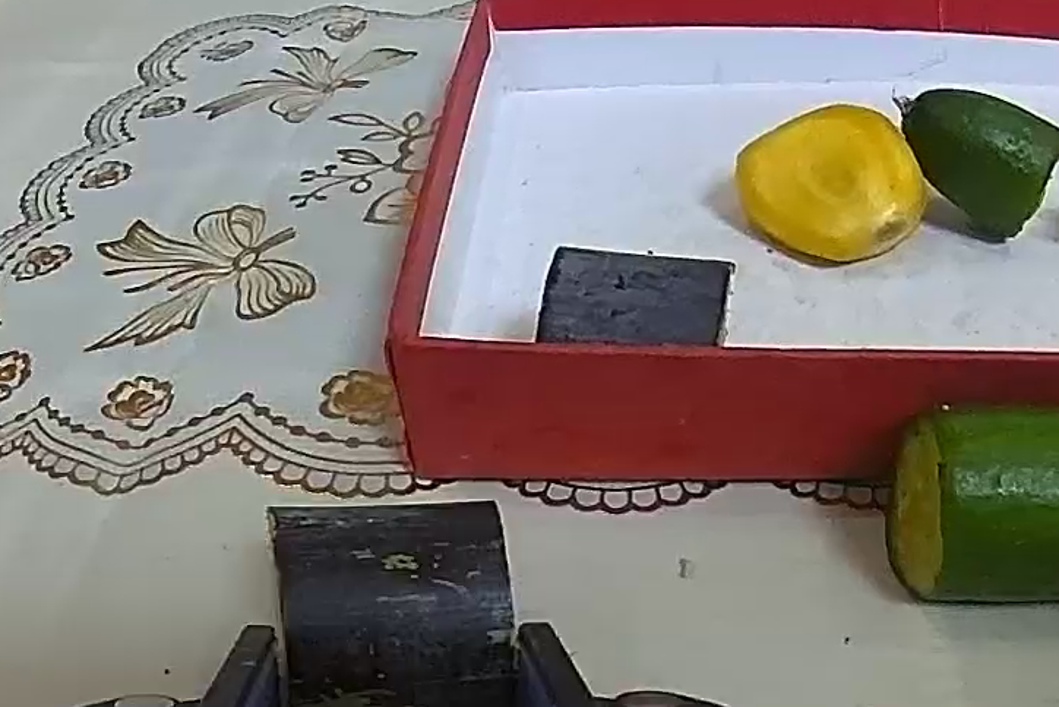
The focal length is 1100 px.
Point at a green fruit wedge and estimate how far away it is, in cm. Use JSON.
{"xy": [986, 152], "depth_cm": 23.1}
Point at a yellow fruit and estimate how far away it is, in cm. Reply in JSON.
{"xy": [831, 185], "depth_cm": 24.0}
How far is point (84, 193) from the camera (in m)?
0.338
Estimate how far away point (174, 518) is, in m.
0.215
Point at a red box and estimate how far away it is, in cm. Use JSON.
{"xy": [490, 403], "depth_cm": 19.8}
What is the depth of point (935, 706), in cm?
15.7
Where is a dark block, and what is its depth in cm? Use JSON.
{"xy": [596, 292], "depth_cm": 19.5}
